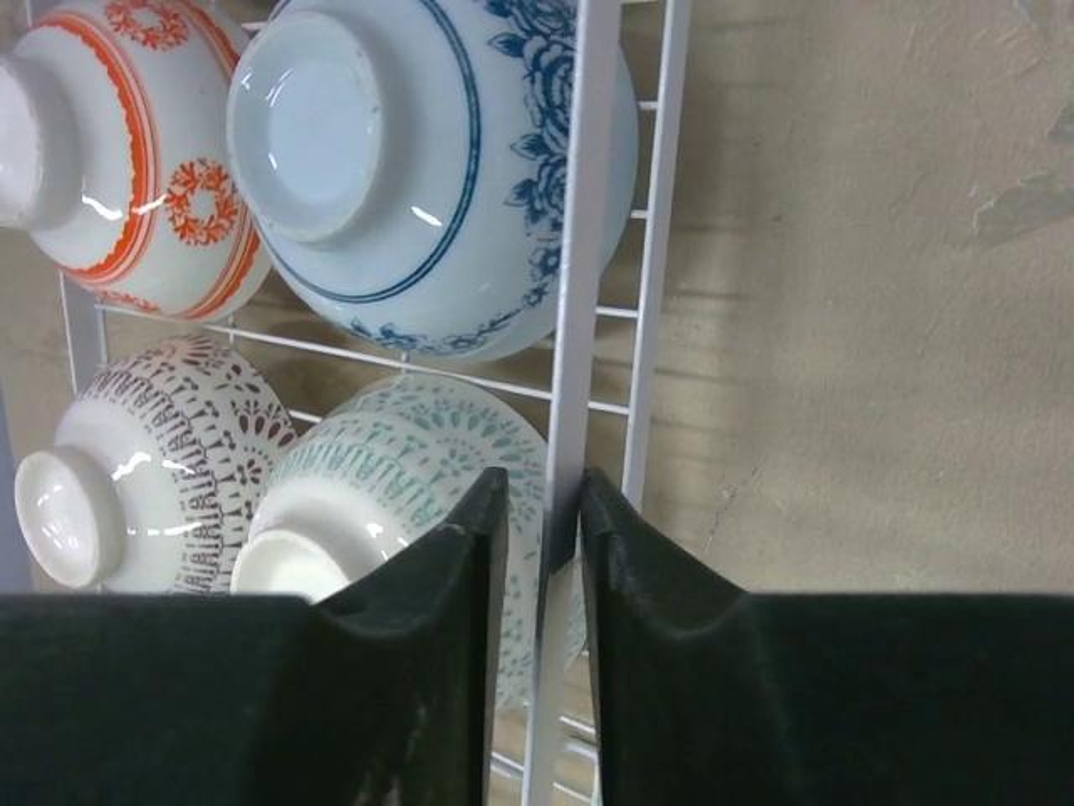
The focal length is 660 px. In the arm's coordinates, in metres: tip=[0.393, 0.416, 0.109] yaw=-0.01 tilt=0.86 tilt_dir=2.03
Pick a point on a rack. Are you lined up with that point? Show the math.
Rack: at (568, 395)
Where the gripper would land if lowered straight down: (667, 423)
Gap right in the image ~ 0.014 m (measured in the arm's xy plane; from this camera angle, the point appears left of the landing spot)
Gap up in the image ~ 0.022 m
Image right, in the arm's axes = (cos(yaw), sin(yaw)) = (cos(-0.01), sin(-0.01)) = (1.000, -0.010)
Image up, in the arm's axes = (-sin(yaw), cos(yaw)) = (0.010, 1.000)
Move = gap right * image right + gap up * image up = 0.014 * (1.000, -0.010) + 0.022 * (0.010, 1.000) = (0.014, 0.022) m
Target = tip + move = (0.393, 0.416) + (0.014, 0.022) = (0.407, 0.438) m
Distance to move = sqrt(0.014**2 + 0.022**2) = 0.026 m
Lined up (within 0.02 m)? 0.026 >= 0.02, so no
